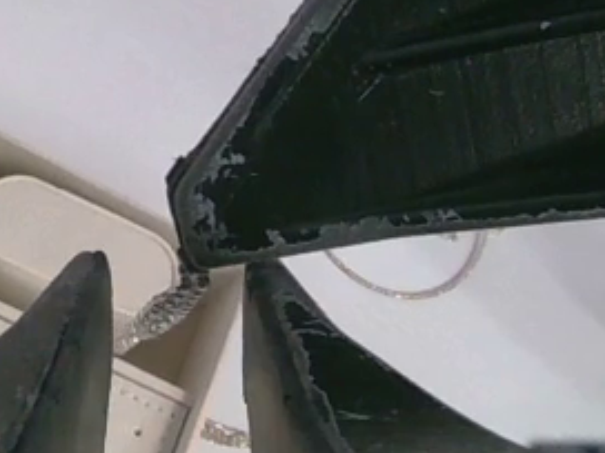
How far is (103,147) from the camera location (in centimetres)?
42.2

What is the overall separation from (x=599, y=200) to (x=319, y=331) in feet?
0.132

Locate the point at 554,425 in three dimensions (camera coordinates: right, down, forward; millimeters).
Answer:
(118, 94, 482)

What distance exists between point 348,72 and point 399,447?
0.059 metres

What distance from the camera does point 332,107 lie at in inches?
4.95

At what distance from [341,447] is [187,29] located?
411 millimetres

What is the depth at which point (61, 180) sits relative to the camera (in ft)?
1.038

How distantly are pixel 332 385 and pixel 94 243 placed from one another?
0.227m

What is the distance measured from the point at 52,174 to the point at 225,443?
0.473ft

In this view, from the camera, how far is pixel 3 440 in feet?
0.253

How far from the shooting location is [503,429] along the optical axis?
46.8 cm

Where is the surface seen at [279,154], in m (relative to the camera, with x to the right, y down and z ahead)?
(-0.003, -0.010, 0.128)

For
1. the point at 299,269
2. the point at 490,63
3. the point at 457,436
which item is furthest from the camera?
the point at 299,269

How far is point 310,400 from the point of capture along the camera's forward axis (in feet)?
0.293

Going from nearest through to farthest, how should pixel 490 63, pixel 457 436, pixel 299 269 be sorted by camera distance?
pixel 457 436 → pixel 490 63 → pixel 299 269

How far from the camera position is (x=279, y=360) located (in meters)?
0.101

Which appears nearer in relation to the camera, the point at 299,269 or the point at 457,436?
the point at 457,436

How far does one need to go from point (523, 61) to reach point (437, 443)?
0.191ft

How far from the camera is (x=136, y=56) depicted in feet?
1.469

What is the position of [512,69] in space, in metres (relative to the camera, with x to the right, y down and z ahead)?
(0.026, -0.020, 0.121)

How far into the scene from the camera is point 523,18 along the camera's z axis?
0.390ft

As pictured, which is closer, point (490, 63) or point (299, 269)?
point (490, 63)
